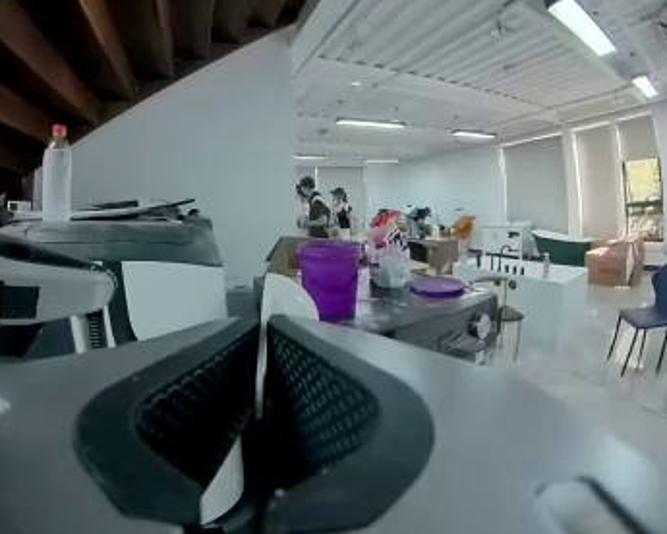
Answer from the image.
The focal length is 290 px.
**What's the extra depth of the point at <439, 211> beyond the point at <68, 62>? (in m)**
About 4.74 m

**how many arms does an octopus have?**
an octopus has eight arms.

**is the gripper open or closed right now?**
mostly closed, with a narrow gap

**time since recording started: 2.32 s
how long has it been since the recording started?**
it's been 2.32 seconds since the recording started.

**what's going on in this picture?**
a wrist camera looks past dark gripper fingers into a bright white room with a purple bucket on a dark surface, a clear bottle with a red cap, some chairs and two people in the background.

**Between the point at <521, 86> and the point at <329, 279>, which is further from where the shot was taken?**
The point at <521, 86>

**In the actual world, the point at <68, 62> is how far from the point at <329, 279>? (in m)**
About 1.42 m

